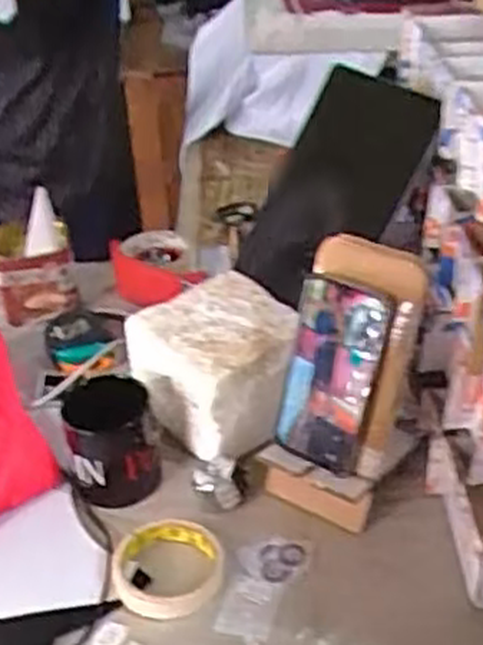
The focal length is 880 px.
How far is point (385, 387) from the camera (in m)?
0.742
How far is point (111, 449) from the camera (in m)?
0.775
